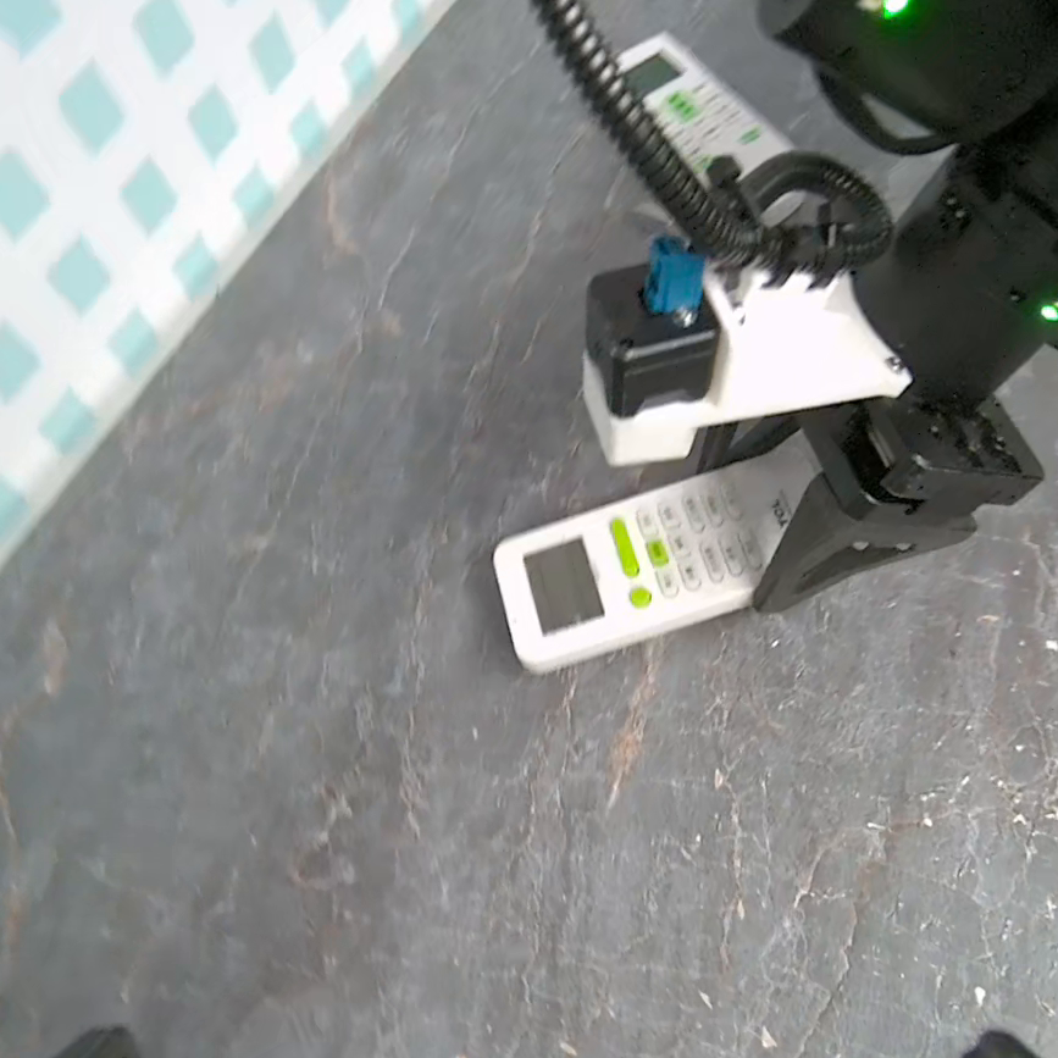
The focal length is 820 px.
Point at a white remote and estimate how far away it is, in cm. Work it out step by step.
Position in the image: (653, 563)
Edges: (643, 495), (690, 623)
Span in the image = √((690 − 643)² + (623 − 495)²) = 136 px
True span ≈ 5.7 cm
Distance from the camera = focal length × true span ÷ span in the image = 820 × 5.7 ÷ 136 = 34.4 cm
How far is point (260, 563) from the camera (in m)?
0.406
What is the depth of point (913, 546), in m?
0.291
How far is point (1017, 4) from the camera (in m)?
0.173
